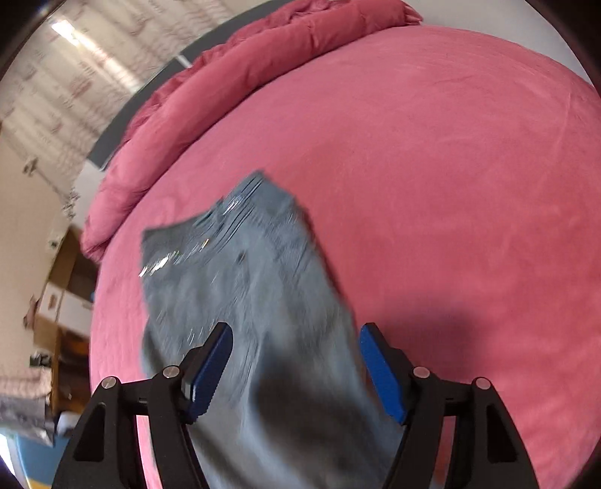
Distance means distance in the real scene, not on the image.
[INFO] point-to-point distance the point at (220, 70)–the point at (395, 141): 61.1 centimeters.
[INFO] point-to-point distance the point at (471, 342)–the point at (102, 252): 114.5 centimeters.
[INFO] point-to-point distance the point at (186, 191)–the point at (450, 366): 48.8 centimeters.
